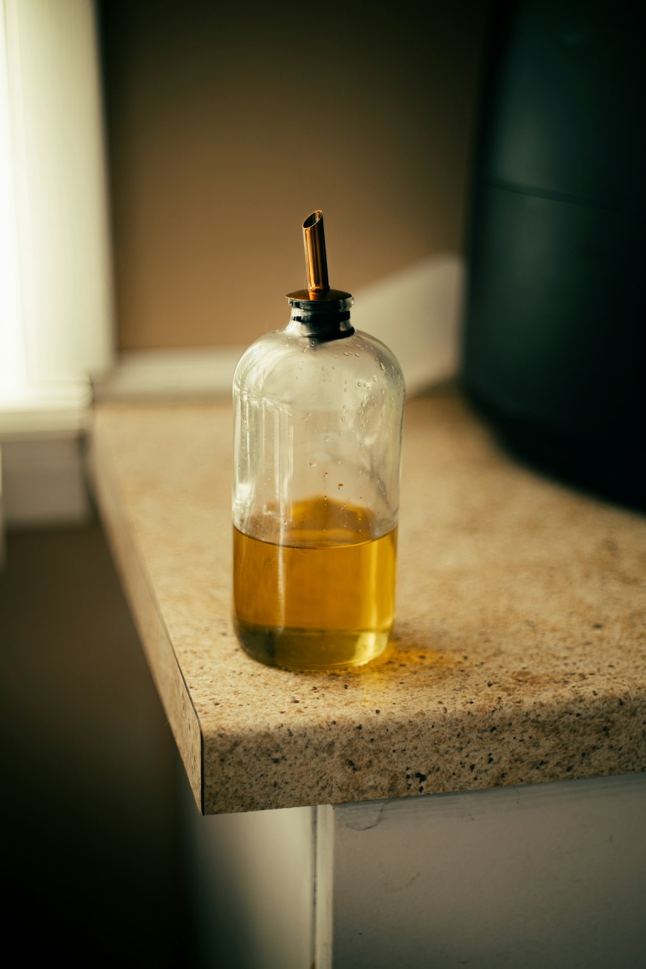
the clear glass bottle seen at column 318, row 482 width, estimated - 72 mm.
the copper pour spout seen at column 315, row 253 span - 35 mm.
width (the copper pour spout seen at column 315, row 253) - 8 mm.
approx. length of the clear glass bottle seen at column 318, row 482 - 208 mm.
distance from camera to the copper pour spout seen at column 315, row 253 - 673 mm.
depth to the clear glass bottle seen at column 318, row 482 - 714 mm.
